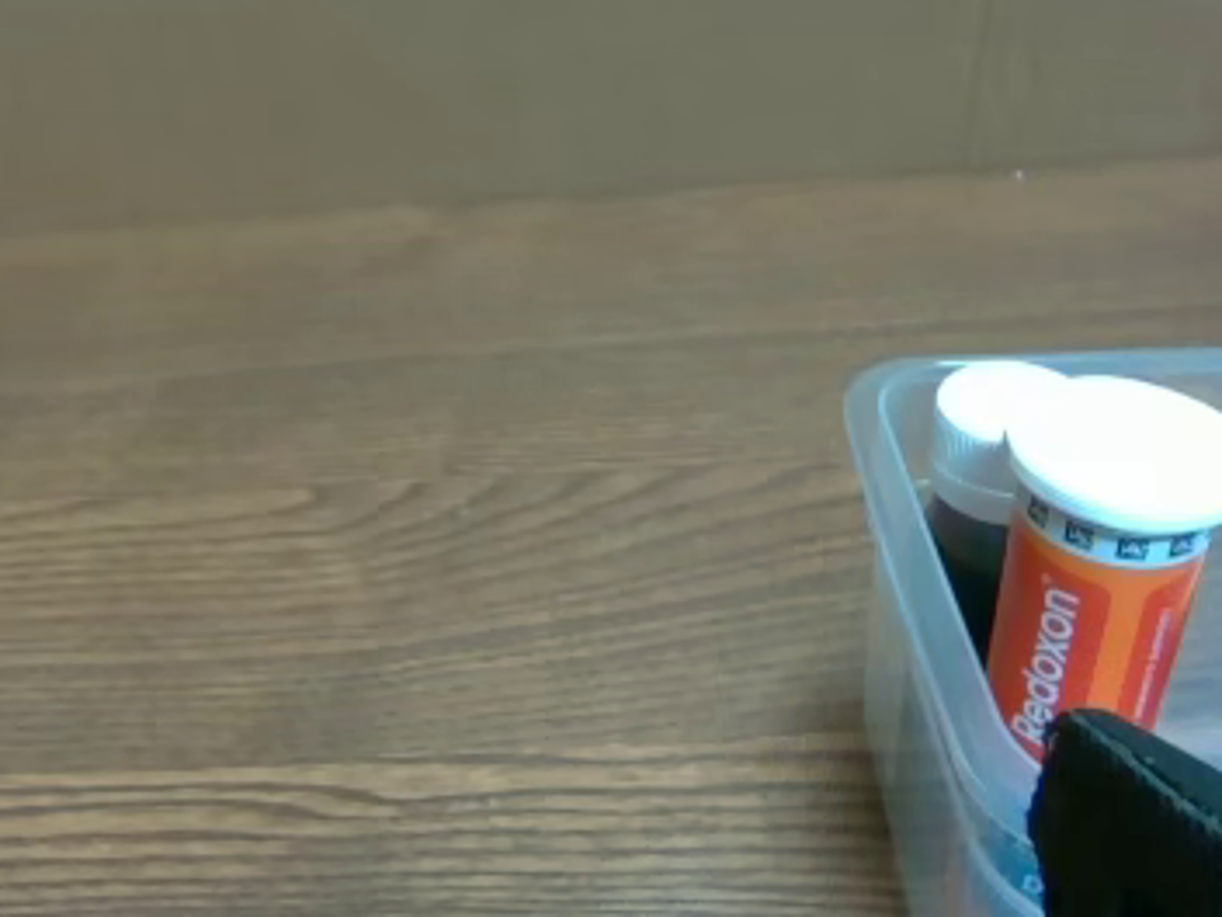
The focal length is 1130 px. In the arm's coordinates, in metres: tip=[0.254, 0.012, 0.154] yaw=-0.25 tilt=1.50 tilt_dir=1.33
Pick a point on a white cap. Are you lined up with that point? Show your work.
White cap: at (1133, 456)
Where the gripper would land if it went straight down: below the picture
Error right in the picture ≈ 0.094 m
Error up in the picture ≈ 0.070 m
Picture right, in the arm's axes = (cos(yaw), sin(yaw)) = (cos(-0.25), sin(-0.25)) = (0.969, -0.247)
Picture up, in the arm's axes = (-sin(yaw), cos(yaw)) = (0.247, 0.969)
Move = error right × picture right + error up × picture up = 0.094 × (0.969, -0.247) + 0.070 × (0.247, 0.969) = (0.108, 0.045) m
Target = tip + move = (0.254, 0.012) + (0.108, 0.045) = (0.362, 0.057) m
Distance to move = √(0.108² + 0.045²) = 0.117 m
Lined up (within 0.02 m)? 0.117 ≥ 0.02, so no
